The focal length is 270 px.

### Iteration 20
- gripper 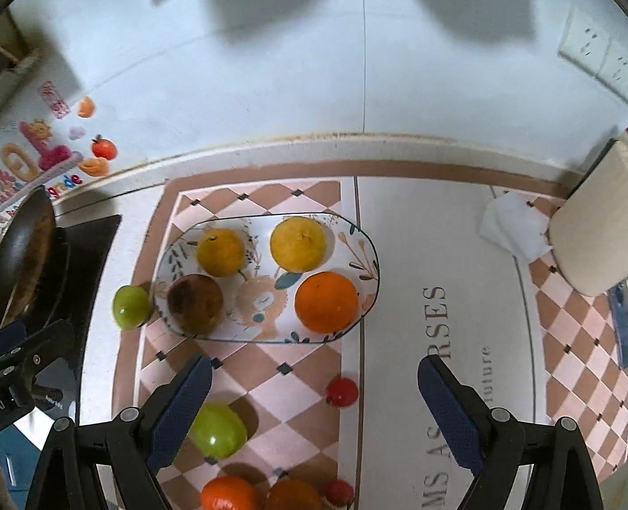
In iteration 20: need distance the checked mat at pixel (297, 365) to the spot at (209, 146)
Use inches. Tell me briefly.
14.0 inches
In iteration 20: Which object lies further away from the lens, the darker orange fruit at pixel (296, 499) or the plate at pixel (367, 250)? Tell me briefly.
The plate sits farther back.

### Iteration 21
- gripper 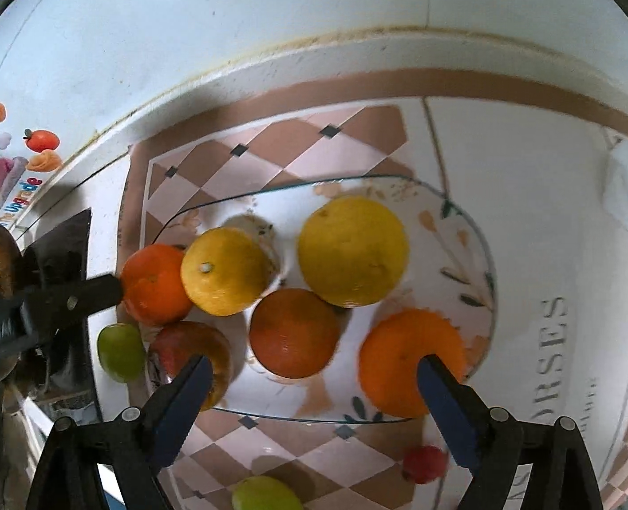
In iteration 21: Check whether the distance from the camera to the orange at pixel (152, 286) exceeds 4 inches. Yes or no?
yes
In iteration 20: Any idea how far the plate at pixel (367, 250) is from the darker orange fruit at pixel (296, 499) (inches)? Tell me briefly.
The distance is about 10.8 inches.

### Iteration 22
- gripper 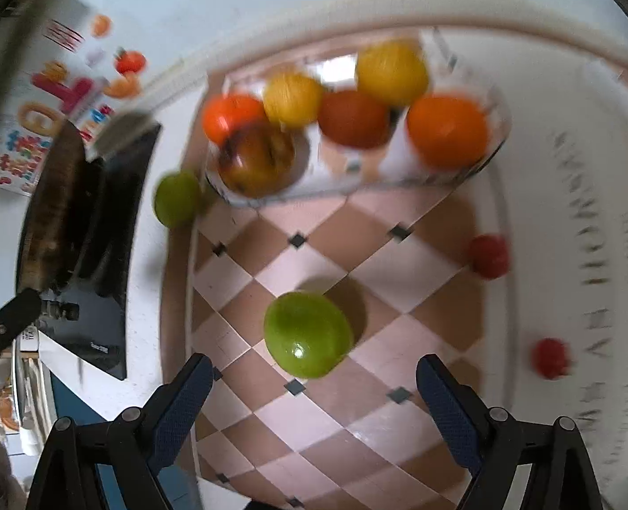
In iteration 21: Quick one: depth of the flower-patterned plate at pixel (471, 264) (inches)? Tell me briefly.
I'd estimate 6.0 inches.
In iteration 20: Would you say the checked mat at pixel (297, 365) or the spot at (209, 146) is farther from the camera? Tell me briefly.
The spot at (209, 146), by depth.
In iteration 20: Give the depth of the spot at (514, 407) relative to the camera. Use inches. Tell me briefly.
8.8 inches or so.
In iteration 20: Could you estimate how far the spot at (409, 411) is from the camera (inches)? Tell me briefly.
I'd say 9.6 inches.
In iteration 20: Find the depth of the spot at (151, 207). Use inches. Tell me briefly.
I'd estimate 16.7 inches.
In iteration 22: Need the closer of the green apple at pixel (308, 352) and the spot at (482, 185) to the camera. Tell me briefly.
The green apple at pixel (308, 352) is in front.
